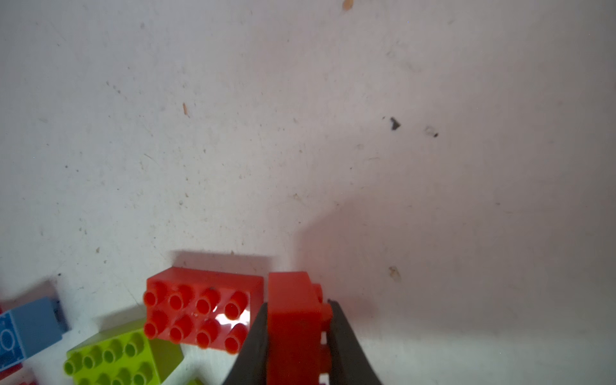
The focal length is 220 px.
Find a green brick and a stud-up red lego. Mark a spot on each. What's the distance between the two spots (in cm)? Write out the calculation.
Green brick: at (116, 357), depth ~ 12.4 cm
Stud-up red lego: at (202, 305), depth ~ 11.3 cm
Difference across the image ~ 6.4 cm
Depth difference = 12.4 - 11.3 = 1.1 cm
Distance = sqrt(difference across the image**2 + depth difference**2) = sqrt(6.4**2 + 1.1**2) = 6.5 cm
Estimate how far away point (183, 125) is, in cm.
13.6
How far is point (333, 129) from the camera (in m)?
0.118
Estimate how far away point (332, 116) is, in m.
0.118
